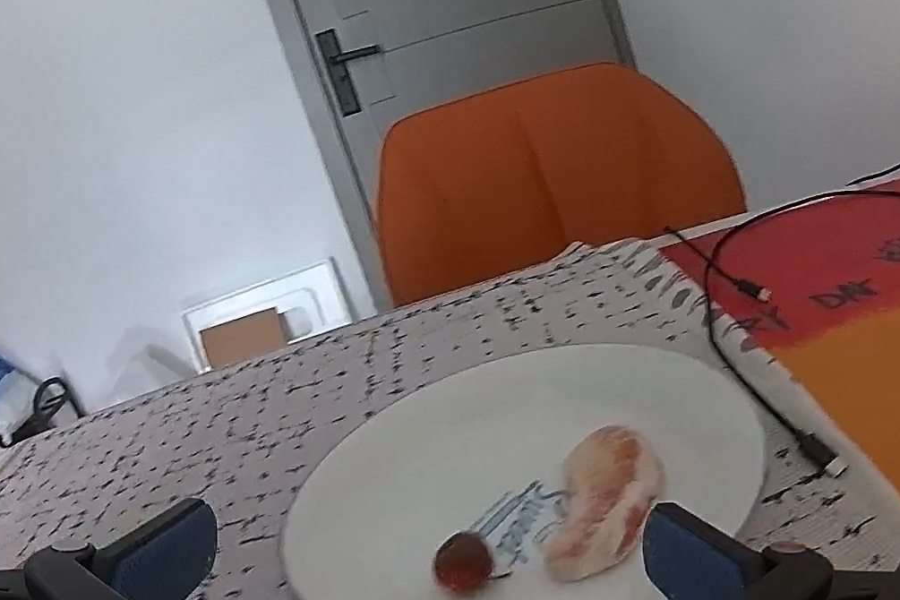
quick one: does the plate at pixel (677, 400) move right or left to get to the small red fruit at pixel (464, 561)?
left
Does the small red fruit at pixel (464, 561) measure narrower than 4cm? (yes/no)
Yes
Relative to the peeled segment at pixel (605, 503), where is the small red fruit at pixel (464, 561) along the camera's left/right, up/down and forward/back axes? Measure in cm. Count left and up and forward as positive.
5.6, -2.0, -0.7
The plate at pixel (677, 400) remains still. In the picture, must the small red fruit at pixel (464, 561) travel down or up to get to it?
up
